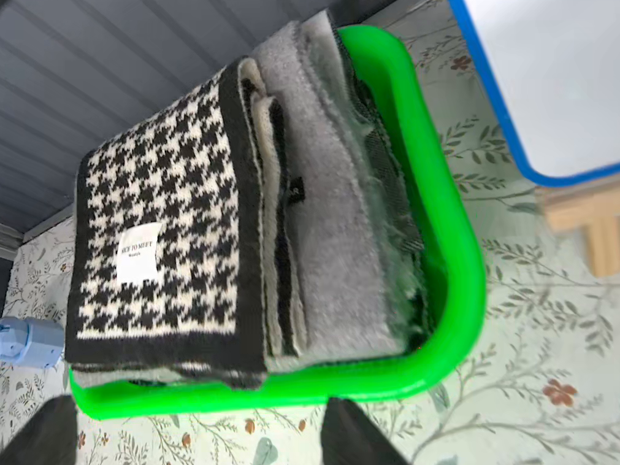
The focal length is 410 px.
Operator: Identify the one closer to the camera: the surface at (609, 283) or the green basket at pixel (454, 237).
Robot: the green basket at pixel (454, 237)
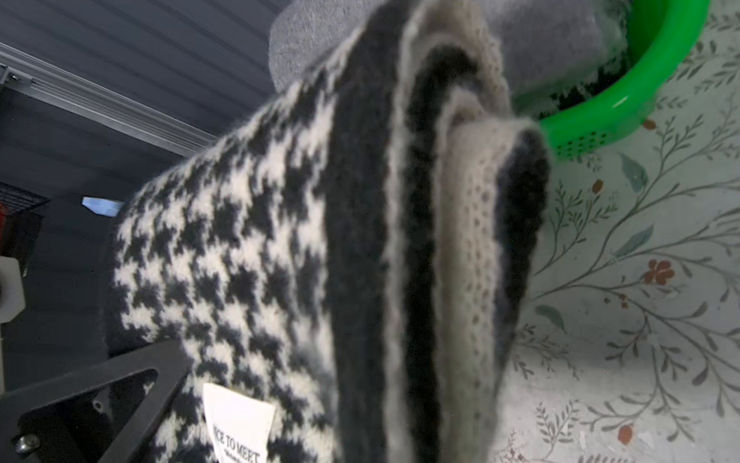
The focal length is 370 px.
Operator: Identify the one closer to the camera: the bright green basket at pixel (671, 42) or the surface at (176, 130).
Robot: the bright green basket at pixel (671, 42)
